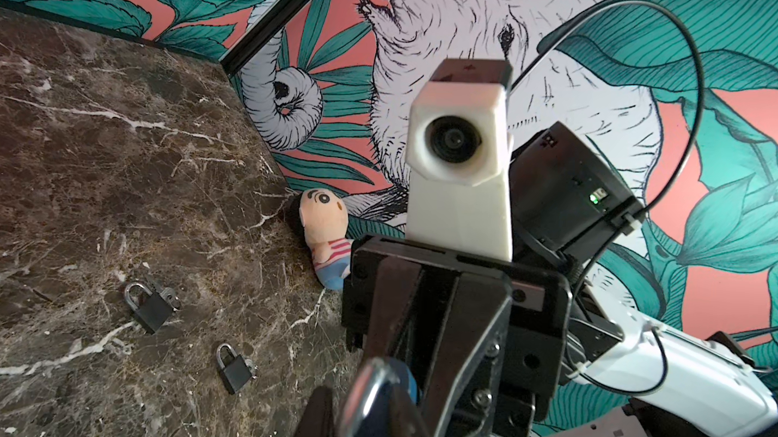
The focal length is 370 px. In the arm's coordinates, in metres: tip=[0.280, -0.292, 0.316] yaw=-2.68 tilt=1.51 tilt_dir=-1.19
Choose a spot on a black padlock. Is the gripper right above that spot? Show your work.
Black padlock: at (237, 371)
Going straight down, the gripper lands at: (351, 405)
Offset right in the image ~ 0.140 m, after correcting for the viewing angle (in raw pixels, the point is left of the landing spot)
Offset up in the image ~ 0.201 m
Image right, in the arm's axes = (cos(yaw), sin(yaw)) = (cos(-2.68), sin(-2.68)) = (-0.895, -0.445)
Image up, in the arm's axes = (-sin(yaw), cos(yaw)) = (0.445, -0.895)
Move = offset right * image right + offset up * image up = 0.140 * (-0.895, -0.445) + 0.201 * (0.445, -0.895) = (-0.036, -0.242) m
New position = tip + move = (0.280, -0.292) + (-0.036, -0.242) = (0.244, -0.534) m
Distance to move = sqrt((-0.036)**2 + (-0.242)**2) = 0.245 m
Lined up (within 0.02 m)? 0.245 >= 0.02, so no
